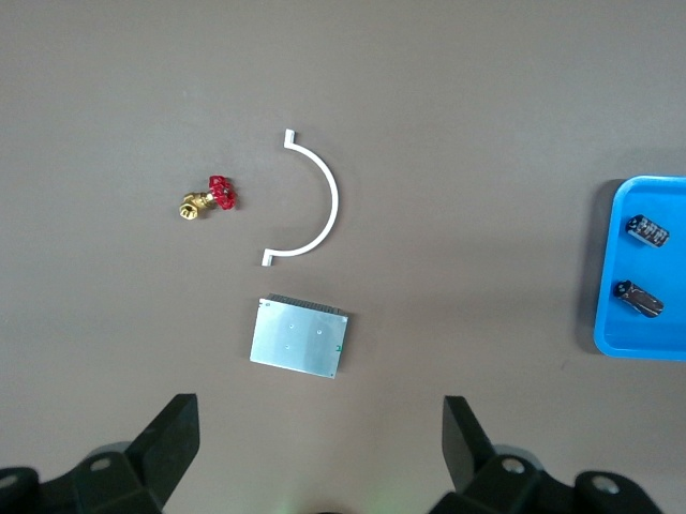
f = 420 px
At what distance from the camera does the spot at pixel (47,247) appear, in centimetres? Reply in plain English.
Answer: In this image, the depth of the spot at pixel (47,247) is roughly 63.5 centimetres.
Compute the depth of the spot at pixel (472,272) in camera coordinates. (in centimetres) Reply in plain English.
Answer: The spot at pixel (472,272) lies at roughly 62.2 centimetres from the camera.
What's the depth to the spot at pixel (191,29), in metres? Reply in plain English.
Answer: The spot at pixel (191,29) sits 0.578 metres from the camera.
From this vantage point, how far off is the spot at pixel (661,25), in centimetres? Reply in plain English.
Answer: The distance between the lens and the spot at pixel (661,25) is 56.0 centimetres.
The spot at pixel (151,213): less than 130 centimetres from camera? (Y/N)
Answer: Y
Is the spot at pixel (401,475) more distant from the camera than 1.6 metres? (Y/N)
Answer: N
